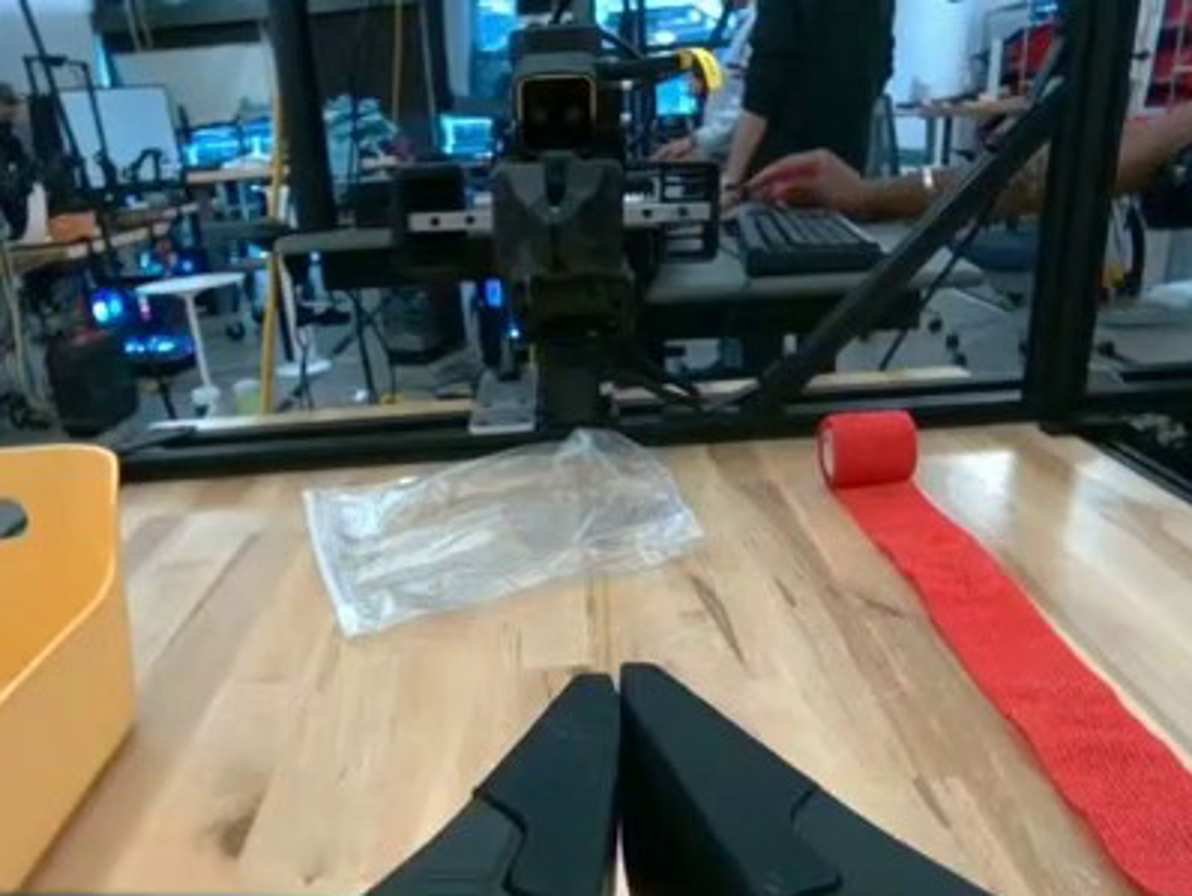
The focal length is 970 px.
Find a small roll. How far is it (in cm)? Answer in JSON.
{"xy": [867, 439], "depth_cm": 64.1}
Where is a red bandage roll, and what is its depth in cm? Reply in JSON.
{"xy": [1178, 843], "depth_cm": 32.6}
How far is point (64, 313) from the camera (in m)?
4.15
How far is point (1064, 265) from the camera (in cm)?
69.6
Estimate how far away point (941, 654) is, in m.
0.45
